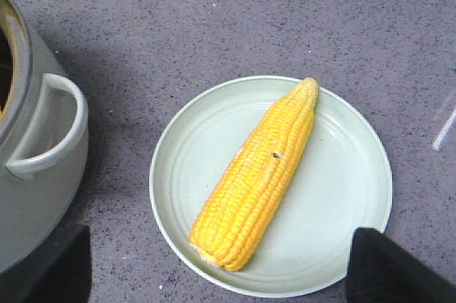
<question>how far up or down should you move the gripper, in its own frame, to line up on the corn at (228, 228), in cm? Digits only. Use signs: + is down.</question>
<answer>10.2</answer>
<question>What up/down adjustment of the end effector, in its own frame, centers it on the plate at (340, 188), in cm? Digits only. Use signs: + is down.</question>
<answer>9.7</answer>
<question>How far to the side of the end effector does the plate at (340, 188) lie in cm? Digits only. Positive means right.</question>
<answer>9.9</answer>
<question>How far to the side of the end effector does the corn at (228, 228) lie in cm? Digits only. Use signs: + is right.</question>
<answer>0.6</answer>
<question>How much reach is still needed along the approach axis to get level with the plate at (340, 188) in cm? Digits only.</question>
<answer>23.7</answer>
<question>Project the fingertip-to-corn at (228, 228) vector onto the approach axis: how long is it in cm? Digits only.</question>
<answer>18.2</answer>
